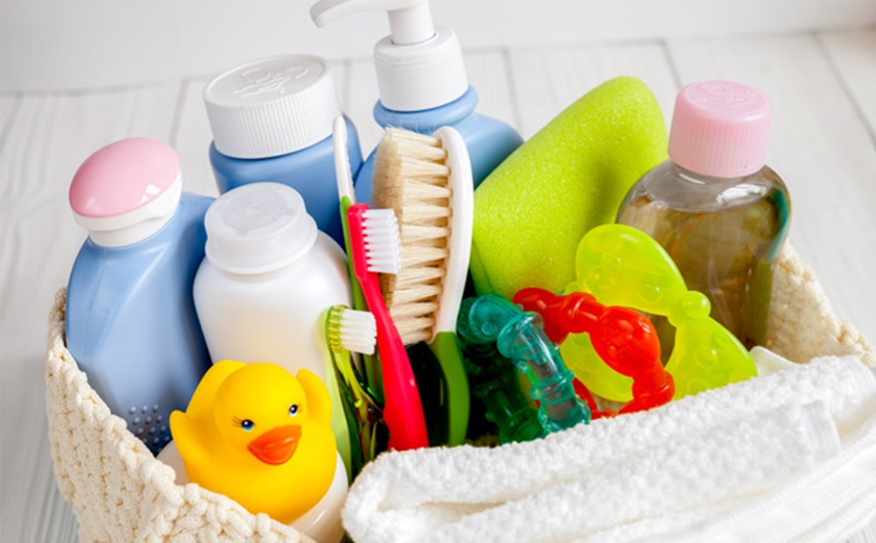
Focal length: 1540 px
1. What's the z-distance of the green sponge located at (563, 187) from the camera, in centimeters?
I'd say 70.0 cm.
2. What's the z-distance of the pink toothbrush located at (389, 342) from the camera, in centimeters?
I'd say 63.7 cm.
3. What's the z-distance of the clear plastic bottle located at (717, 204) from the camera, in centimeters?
I'd say 66.7 cm.
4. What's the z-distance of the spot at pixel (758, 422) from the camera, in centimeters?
I'd say 57.4 cm.
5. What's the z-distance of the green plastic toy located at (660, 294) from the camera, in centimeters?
I'd say 64.3 cm.
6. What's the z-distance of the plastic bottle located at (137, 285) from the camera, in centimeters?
I'd say 62.9 cm.
